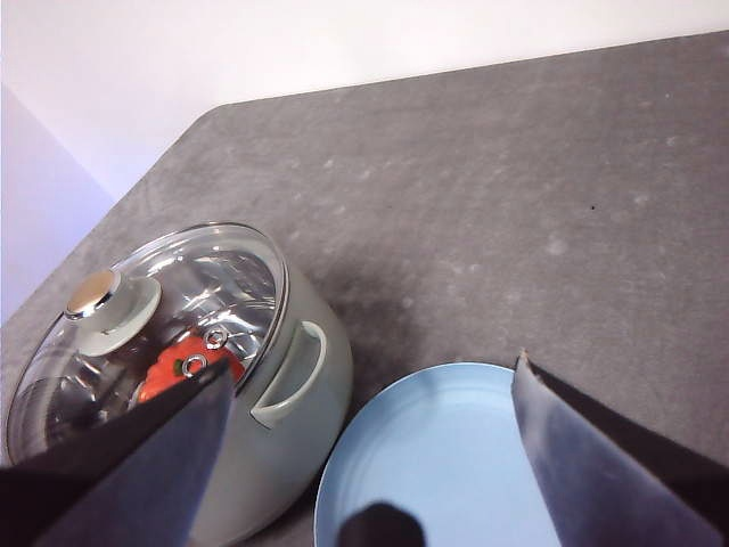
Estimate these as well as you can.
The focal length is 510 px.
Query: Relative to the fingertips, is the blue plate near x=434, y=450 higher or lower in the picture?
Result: lower
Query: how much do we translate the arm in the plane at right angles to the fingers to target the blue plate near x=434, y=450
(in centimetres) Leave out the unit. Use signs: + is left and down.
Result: (-4.6, 19.3)
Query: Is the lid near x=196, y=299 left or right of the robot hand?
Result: left
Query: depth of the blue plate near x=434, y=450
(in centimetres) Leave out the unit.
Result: 38.7
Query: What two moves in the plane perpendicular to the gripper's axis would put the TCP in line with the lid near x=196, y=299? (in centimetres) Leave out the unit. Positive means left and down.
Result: (16.4, 12.5)
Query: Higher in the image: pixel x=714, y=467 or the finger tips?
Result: the finger tips
